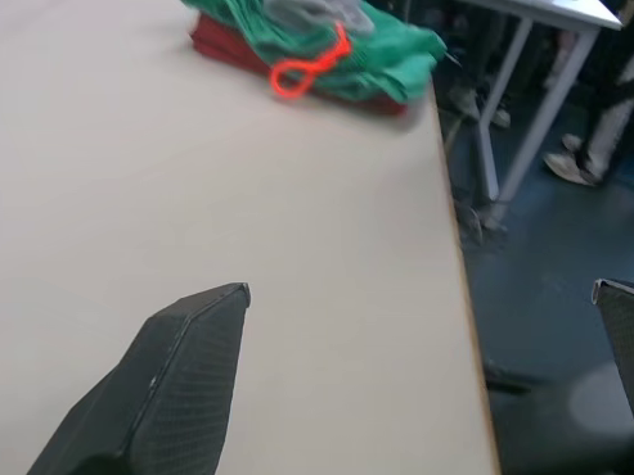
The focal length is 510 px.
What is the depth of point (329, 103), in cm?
42.7
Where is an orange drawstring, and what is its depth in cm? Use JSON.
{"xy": [324, 63], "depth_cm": 42.0}
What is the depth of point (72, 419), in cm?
6.0
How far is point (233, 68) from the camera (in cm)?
43.1
